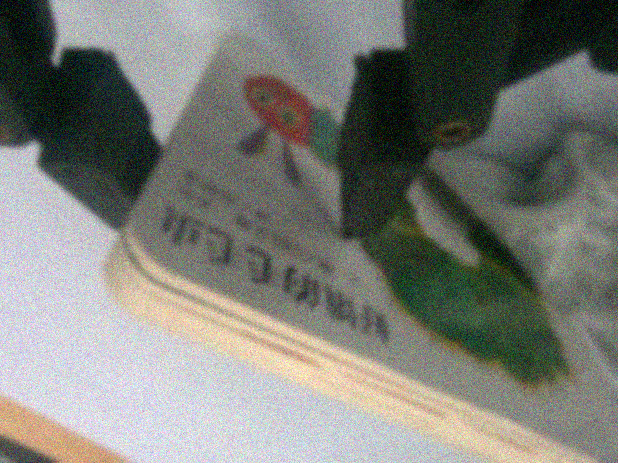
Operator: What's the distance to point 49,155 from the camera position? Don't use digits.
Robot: seven centimetres
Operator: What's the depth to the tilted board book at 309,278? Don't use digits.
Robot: eight centimetres
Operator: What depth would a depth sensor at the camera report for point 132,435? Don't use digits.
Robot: thirty-four centimetres
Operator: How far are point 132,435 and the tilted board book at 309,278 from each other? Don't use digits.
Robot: thirty-four centimetres
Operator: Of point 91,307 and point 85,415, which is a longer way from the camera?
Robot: point 85,415
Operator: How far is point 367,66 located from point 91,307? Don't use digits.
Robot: twenty-three centimetres
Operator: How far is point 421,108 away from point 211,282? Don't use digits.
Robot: four centimetres
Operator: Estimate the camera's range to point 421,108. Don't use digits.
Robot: six centimetres
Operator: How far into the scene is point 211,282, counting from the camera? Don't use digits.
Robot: six centimetres
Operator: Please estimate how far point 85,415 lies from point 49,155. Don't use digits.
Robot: thirty-two centimetres
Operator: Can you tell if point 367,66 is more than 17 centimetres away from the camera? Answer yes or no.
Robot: no
